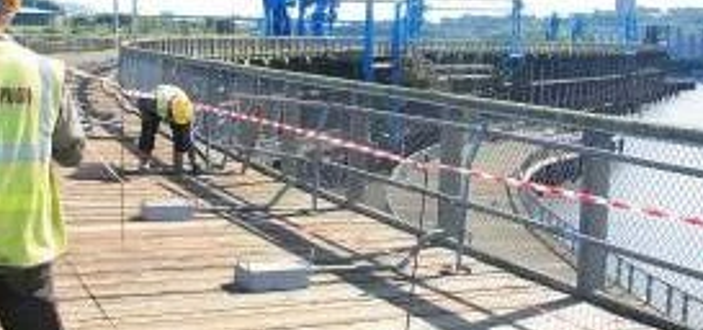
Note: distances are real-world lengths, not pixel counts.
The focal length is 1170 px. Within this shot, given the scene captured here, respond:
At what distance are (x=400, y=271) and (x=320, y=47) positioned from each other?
50105 mm

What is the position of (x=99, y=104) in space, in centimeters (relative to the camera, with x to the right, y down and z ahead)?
(-516, -124, 2386)

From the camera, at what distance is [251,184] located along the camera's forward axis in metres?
13.7

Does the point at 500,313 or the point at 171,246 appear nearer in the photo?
the point at 500,313

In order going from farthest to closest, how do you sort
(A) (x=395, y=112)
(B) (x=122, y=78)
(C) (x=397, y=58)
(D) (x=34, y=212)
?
(C) (x=397, y=58) > (B) (x=122, y=78) > (A) (x=395, y=112) > (D) (x=34, y=212)

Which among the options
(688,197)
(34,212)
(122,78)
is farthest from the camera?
(122,78)

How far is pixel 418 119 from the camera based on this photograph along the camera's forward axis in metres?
9.62

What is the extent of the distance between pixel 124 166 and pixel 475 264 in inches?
283

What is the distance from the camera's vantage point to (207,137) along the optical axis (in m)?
16.2

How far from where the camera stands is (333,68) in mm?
58606

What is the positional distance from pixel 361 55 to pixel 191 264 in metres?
52.8

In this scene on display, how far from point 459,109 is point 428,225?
2.03 meters

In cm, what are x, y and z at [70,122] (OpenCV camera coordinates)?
(-97, -15, 404)

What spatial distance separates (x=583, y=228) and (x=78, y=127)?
174 inches

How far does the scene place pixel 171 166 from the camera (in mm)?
14931

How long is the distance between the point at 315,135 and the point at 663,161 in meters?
4.63

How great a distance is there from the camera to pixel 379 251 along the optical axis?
937cm

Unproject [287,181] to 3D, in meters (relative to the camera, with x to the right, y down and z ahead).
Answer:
(-0.73, 0.19, 13.32)

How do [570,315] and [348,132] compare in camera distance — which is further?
[348,132]

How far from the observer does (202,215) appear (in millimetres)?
11148

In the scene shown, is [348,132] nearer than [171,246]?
No

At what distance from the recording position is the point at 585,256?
779cm

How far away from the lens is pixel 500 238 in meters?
15.5
